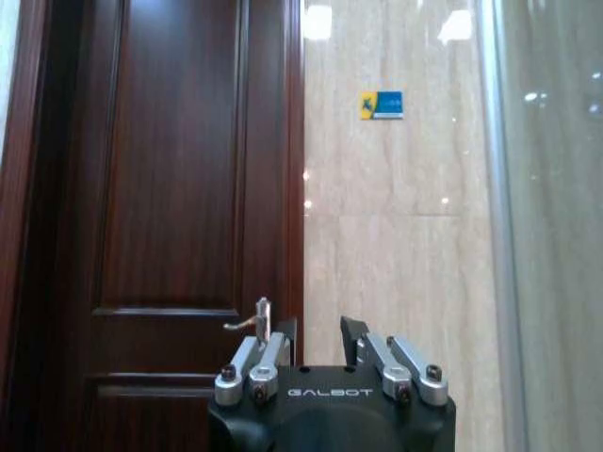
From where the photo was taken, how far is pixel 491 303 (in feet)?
2.570

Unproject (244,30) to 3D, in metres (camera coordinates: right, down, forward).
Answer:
(-0.199, -0.495, 1.002)

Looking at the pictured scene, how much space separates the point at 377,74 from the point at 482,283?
51.6 cm

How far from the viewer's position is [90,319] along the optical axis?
88.1cm

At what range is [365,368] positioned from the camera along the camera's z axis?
0.144m

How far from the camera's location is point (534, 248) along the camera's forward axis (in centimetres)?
76.9

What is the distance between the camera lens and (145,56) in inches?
39.18

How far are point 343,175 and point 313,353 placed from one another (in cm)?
36.2

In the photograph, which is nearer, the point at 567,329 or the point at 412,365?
the point at 412,365

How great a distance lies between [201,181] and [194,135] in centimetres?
11.7

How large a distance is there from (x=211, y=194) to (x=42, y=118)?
0.500m

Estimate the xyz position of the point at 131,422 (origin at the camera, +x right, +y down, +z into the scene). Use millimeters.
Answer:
(-484, 401, 842)

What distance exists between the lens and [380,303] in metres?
0.784

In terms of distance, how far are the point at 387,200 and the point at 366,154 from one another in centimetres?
11.1

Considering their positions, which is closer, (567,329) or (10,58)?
(567,329)

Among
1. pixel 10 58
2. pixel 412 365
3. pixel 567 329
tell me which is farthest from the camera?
pixel 10 58

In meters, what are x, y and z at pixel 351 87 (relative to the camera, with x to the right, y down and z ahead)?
(0.134, -0.308, 0.871)

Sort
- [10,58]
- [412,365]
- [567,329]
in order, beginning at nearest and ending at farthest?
1. [412,365]
2. [567,329]
3. [10,58]

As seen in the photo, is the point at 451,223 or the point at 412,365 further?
the point at 451,223

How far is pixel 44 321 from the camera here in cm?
85.8

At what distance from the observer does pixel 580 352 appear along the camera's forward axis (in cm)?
72.6

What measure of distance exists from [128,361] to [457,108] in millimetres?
1080

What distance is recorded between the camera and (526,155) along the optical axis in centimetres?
80.9
